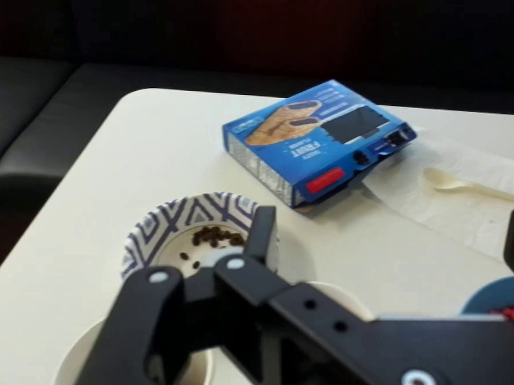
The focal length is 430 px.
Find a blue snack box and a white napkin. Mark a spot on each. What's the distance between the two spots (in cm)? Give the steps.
Blue snack box: at (314, 138), depth ≈ 52.4 cm
White napkin: at (467, 215), depth ≈ 50.1 cm
Offset across the image ≈ 20.1 cm
Depth offset = 52.4 - 50.1 = 2.3 cm
Distance = √(offset across the image² + depth offset²) = √(20.1² + 2.3²) = 20.2 cm
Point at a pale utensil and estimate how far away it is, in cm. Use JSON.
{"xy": [443, 182], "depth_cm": 53.4}
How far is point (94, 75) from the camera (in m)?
1.118
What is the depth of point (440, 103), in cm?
107.6
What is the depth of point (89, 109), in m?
1.005
